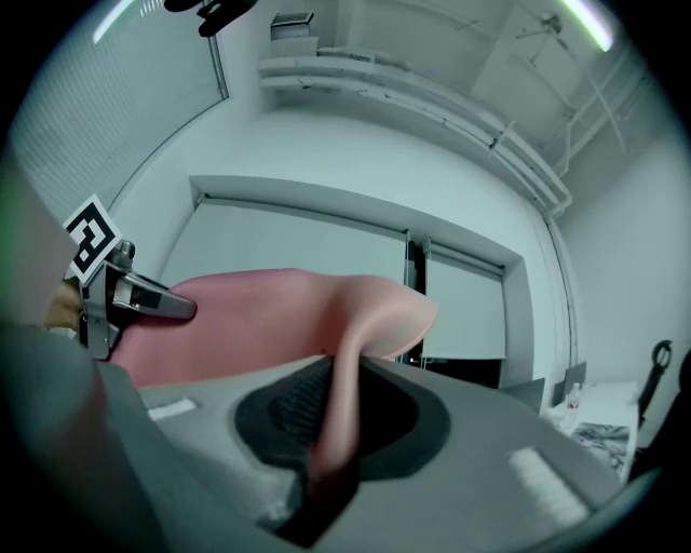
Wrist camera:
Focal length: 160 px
> What's the depth of point column 478, row 325 in this frame? (Unit: cm) Roughly is fine. Don't use digits.
seventy-eight centimetres
> please estimate depth for point column 409, row 267
(Unit: cm) Roughly is fine. Don't use digits.
eighty-one centimetres
> Where along the depth axis is point column 245, row 217, counting from the camera? (Unit: cm) Roughly is fine. Don't use digits.
seventy-eight centimetres
